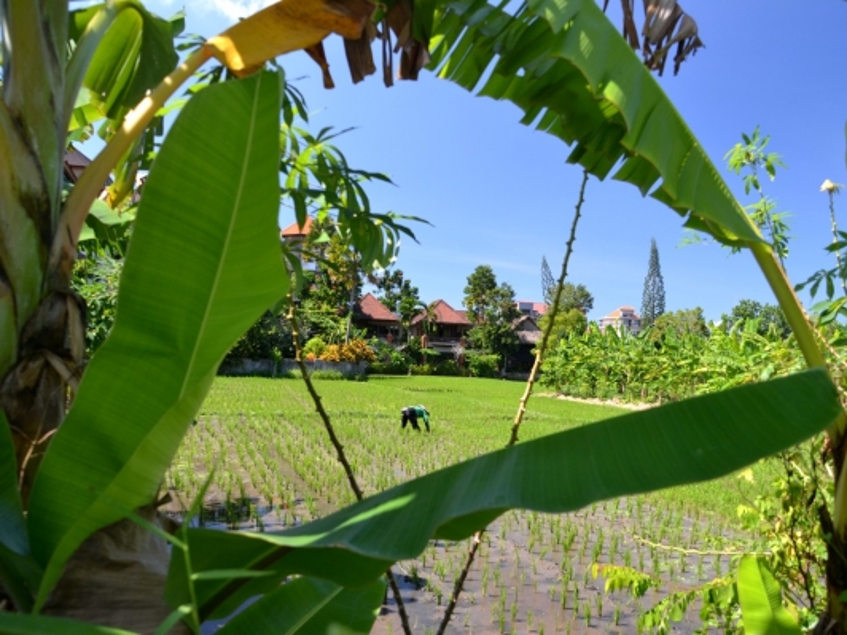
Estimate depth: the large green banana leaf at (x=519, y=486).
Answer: 1.8 m
